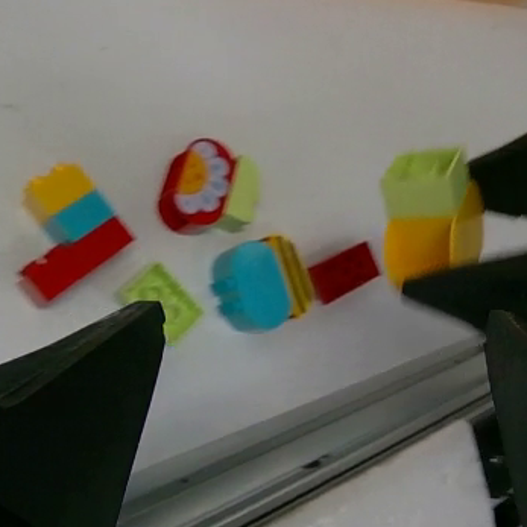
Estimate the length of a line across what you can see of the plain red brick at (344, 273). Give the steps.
Actual span ~ 3.2 cm
Opposite edges: (334, 253), (352, 290)
Span in pixels = sqrt((352 - 334)**2 + (290 - 253)**2) = 41 px
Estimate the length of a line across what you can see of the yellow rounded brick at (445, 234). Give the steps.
Actual span ~ 5.2 cm
Opposite edges: (385, 263), (482, 217)
Span in pixels = sqrt((482 - 385)**2 + (263 - 217)**2) = 107 px
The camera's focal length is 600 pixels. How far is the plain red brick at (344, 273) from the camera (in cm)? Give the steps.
Depth = focal length * actual span / span in pixels = 600 * 3.2 / 41 = 46.8 cm
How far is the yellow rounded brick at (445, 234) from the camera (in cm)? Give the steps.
Depth = focal length * actual span / span in pixels = 600 * 5.2 / 107 = 29.2 cm
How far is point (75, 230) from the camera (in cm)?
34.5
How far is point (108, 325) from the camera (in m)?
0.12
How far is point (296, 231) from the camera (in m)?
0.48
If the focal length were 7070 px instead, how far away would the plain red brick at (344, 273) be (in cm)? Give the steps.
Depth = focal length * actual span / span in pixels = 7070 * 3.2 / 41 = 551.8 cm
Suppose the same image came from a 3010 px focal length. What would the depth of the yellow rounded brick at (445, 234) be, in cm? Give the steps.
Depth = focal length * actual span / span in pixels = 3010 * 5.2 / 107 = 146.3 cm
